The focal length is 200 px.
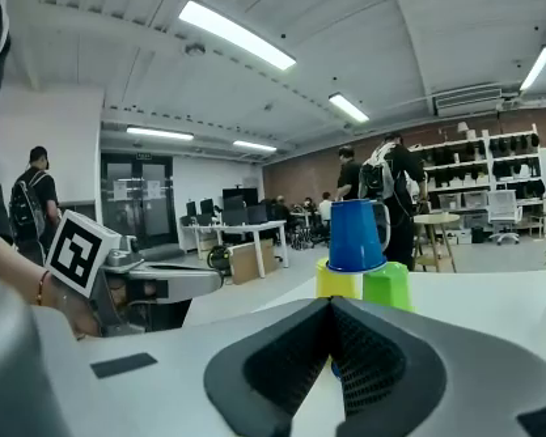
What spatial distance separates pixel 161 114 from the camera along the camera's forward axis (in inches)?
132.20

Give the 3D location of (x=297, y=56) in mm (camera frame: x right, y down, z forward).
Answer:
(199, -2034, 2056)

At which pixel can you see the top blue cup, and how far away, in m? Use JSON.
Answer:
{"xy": [356, 236], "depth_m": 0.191}

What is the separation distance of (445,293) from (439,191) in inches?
143.05

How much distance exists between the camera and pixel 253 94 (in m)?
2.99

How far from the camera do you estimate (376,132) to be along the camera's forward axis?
13.210ft

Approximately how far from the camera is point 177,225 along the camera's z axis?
5450mm

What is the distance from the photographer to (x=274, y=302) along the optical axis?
1.634ft

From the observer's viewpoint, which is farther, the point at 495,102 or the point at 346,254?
the point at 495,102

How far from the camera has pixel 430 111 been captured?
2868 millimetres

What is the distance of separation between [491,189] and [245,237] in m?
4.66

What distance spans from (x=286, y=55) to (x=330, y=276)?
2162 mm

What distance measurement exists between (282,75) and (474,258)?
3.73 m

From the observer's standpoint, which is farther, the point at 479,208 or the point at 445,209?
the point at 445,209

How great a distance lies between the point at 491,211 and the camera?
1.88 meters

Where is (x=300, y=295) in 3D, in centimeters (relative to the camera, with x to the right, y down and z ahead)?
(6.6, 20.4, 51.3)

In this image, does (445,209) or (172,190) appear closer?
(445,209)

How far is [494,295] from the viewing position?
229 millimetres
